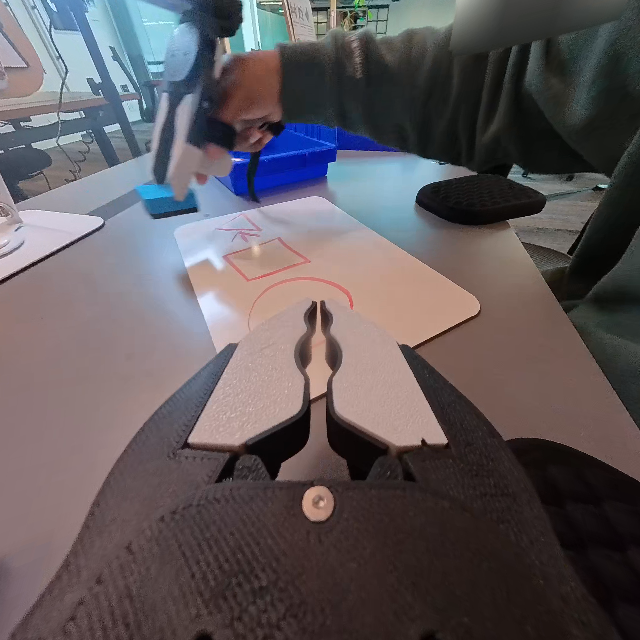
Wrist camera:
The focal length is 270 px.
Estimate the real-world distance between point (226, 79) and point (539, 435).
About 390 mm.
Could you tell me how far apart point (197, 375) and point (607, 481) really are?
About 195 mm.
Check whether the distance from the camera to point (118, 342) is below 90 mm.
No.
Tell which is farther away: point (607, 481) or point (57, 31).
Point (57, 31).
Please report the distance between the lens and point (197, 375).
About 83 mm.
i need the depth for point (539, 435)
About 164 mm.
